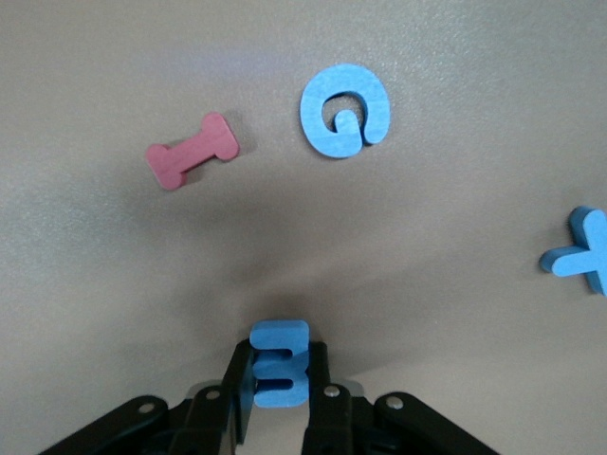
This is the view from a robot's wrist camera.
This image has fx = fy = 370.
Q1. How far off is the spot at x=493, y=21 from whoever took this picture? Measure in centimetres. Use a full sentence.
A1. Measured from the camera, the spot at x=493, y=21 is 12.8 cm away.

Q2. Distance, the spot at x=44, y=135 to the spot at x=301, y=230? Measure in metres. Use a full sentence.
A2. The Euclidean distance from the spot at x=44, y=135 to the spot at x=301, y=230 measures 0.103 m.

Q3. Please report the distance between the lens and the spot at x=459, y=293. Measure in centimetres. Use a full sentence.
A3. Measured from the camera, the spot at x=459, y=293 is 15.0 cm away.

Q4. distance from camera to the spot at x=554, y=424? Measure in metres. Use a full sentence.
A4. The camera sees the spot at x=554, y=424 at a depth of 0.164 m.

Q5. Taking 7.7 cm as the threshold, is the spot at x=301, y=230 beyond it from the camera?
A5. yes

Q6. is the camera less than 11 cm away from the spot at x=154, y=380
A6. no

